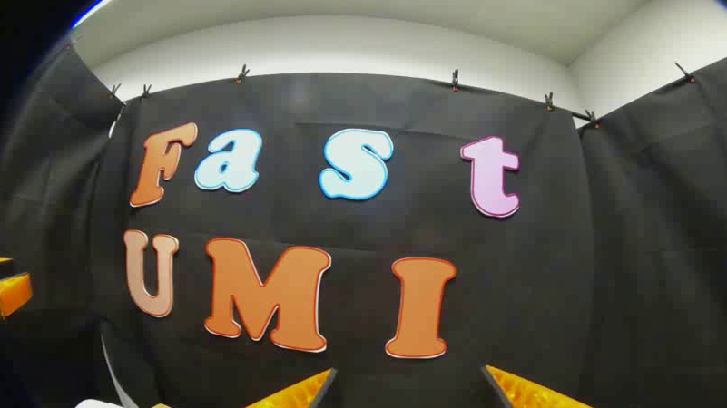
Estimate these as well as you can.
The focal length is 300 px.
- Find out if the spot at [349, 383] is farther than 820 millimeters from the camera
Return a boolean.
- False
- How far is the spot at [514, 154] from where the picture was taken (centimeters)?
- 80.2 centimeters
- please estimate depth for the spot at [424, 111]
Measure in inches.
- 33.3 inches
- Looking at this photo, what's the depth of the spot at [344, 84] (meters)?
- 0.881 meters
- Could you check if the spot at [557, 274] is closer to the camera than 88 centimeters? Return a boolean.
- True
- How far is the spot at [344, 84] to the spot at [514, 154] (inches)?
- 23.3 inches
